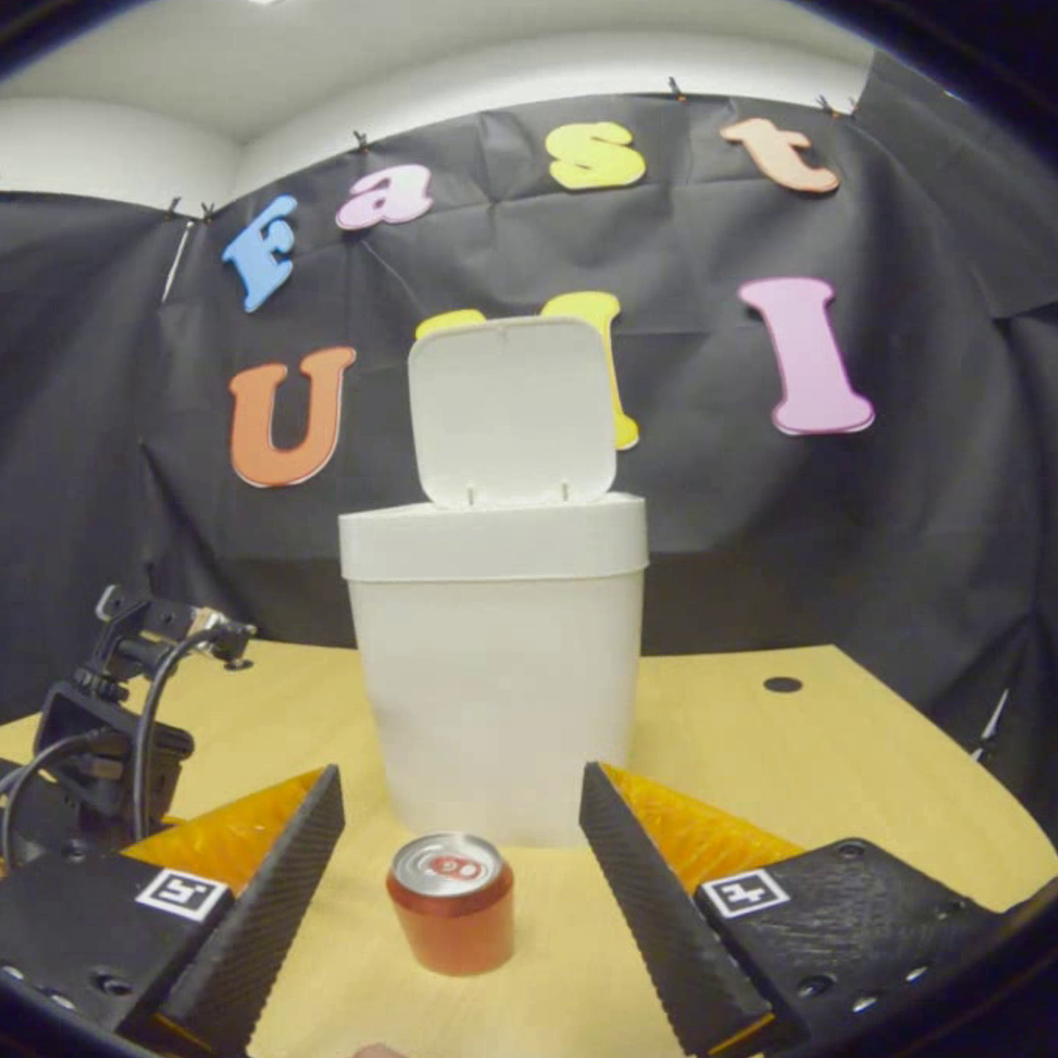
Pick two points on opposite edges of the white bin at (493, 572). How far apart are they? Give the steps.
Actual span: about 18.4 cm
Edge pixels: (349, 582), (641, 582)
Span in the image = 641 - 349 = 292 px
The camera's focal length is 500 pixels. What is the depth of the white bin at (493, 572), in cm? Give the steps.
Distance from the camera = focal length * actual span / span in the image = 500 * 18.4 / 292 = 31.5 cm
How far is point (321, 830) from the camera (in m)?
0.120
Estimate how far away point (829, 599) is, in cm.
63.3
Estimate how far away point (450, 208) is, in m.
0.779
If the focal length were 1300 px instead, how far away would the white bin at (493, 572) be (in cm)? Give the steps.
Distance from the camera = focal length * actual span / span in the image = 1300 * 18.4 / 292 = 81.9 cm
